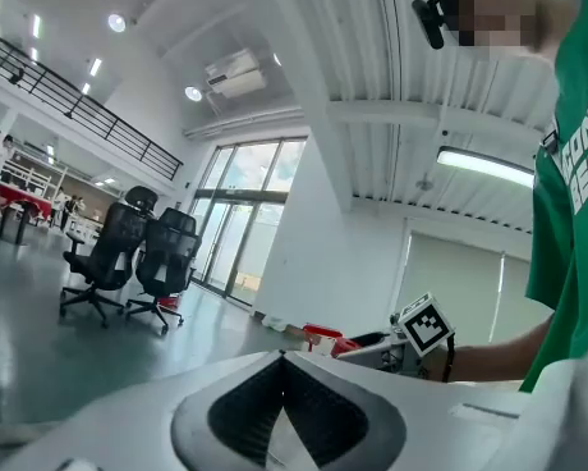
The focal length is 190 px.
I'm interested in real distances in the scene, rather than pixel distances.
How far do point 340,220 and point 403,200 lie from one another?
1.12m

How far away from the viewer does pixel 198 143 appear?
638.3cm

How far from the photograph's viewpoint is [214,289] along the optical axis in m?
4.37

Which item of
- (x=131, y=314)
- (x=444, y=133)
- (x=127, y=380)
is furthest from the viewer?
(x=444, y=133)

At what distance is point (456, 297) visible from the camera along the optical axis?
2.50 metres

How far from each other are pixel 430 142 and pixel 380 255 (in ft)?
6.05

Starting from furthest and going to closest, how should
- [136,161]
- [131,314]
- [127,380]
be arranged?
1. [136,161]
2. [131,314]
3. [127,380]

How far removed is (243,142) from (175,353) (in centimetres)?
599.7

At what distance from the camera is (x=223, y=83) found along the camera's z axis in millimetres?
4303

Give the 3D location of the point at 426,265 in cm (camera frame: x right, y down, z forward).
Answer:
(218.5, 44.8, 283.7)

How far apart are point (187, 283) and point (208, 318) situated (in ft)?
2.92

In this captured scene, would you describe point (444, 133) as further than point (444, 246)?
No

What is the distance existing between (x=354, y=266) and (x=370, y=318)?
0.87 m

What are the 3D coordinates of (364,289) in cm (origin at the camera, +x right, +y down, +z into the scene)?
(115.5, 86.0, 295.4)

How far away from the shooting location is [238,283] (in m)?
4.22

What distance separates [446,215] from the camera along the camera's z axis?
2.78 metres

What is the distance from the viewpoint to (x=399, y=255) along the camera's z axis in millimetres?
2937

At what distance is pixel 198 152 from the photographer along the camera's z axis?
242.83 inches

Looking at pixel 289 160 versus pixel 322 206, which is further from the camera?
pixel 289 160

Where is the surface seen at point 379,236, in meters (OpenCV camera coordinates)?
(1.436, -0.008, 3.152)

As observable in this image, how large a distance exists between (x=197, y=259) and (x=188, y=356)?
4117 millimetres

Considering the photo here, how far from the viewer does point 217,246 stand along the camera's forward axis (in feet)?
15.75

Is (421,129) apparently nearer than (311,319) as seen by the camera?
Yes
